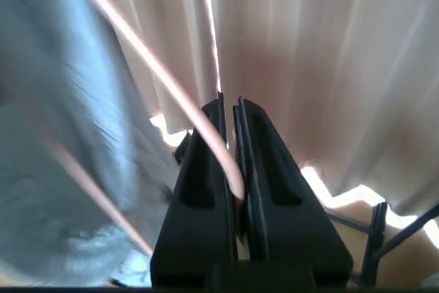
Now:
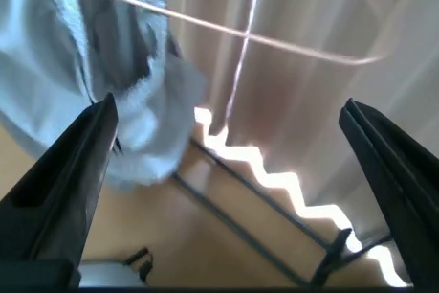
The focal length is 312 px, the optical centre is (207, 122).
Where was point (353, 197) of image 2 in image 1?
[378, 170]
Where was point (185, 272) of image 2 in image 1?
out of view
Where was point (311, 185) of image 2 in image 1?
[333, 174]
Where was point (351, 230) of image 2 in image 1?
[386, 205]
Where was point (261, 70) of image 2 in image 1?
[243, 78]
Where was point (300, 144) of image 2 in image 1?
[307, 136]
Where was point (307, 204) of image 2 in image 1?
[333, 194]
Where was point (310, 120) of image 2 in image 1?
[309, 111]
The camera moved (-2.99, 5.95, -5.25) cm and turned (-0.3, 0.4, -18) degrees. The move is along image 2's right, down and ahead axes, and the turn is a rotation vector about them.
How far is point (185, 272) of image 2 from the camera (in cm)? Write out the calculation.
Match in image 1: out of view, so can't triangulate
Estimated depth ≈ 99.0 cm
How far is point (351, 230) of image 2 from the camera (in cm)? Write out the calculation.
Match in image 1: (386, 205)
Lens distortion: small
With the camera's turn undone = (386, 205) rotated by (0.3, -0.4, 18) degrees = (349, 254)
Disparity in y = 254 - 230 = 24 px
Pixels from centre = 254 - 122 = 132 px
Depth = (focal length × move down - pixels from centre × move ahead) / disparity = (312 × 5.95 - 132 × (-5.25)) / 24 = (1856.4 - (-693)) / 24 = 2549.4 / 24 = 106.2 cm
